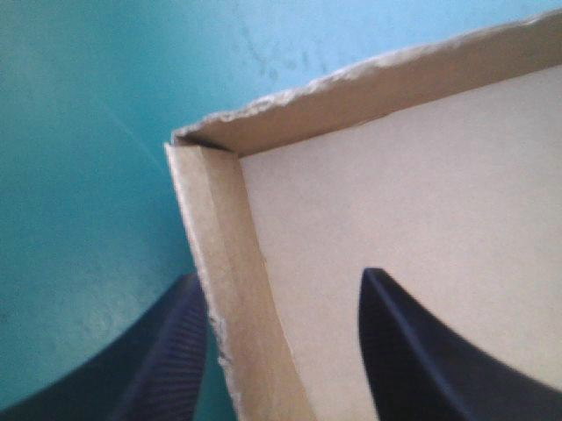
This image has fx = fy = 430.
**Tell me the distance from the camera to pixel (204, 404). Tell me briefly.**
The distance from the camera to pixel (204, 404) is 256 mm.

**From the camera, how far is pixel (135, 209)? Answer in a sentence.**
From where the picture was taken, pixel (135, 209) is about 253 mm away.

**Work out how much farther pixel (540, 209) lies from the camera than pixel (521, 387) does. Tell me briefly.**
The range offset of pixel (540, 209) beyond pixel (521, 387) is 175 mm.

**Please compute the straight-line distance between pixel (521, 387) and pixel (228, 80). Answer in a sentence.**
The direct distance between pixel (521, 387) and pixel (228, 80) works out to 212 mm.

